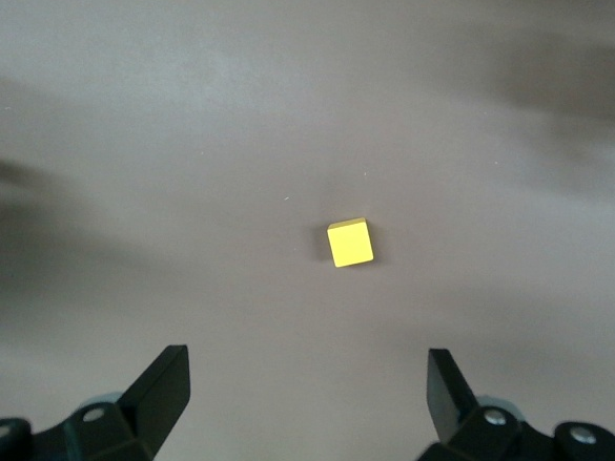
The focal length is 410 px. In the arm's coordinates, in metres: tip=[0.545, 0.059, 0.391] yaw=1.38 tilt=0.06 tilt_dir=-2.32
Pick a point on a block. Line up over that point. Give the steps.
Block: at (350, 244)
Going straight down, the gripper lands at: (342, 235)
Gap right in the picture ≈ 0.009 m
Gap up in the picture ≈ -0.011 m
Picture right, in the arm's axes = (cos(yaw), sin(yaw)) = (cos(1.38), sin(1.38)) = (0.190, 0.982)
Picture up, in the arm's axes = (-sin(yaw), cos(yaw)) = (-0.982, 0.190)
Move = gap right · picture right + gap up · picture up = 0.009 · (0.190, 0.982) + (-0.011) · (-0.982, 0.190) = (0.013, 0.007) m
Goal = tip + move = (0.545, 0.059) + (0.013, 0.007) = (0.558, 0.066) m
Length of the move = √(0.013² + 0.007²) = 0.015 m
Lined up to begin with (within 0.02 m)? 0.015 < 0.02, so yes
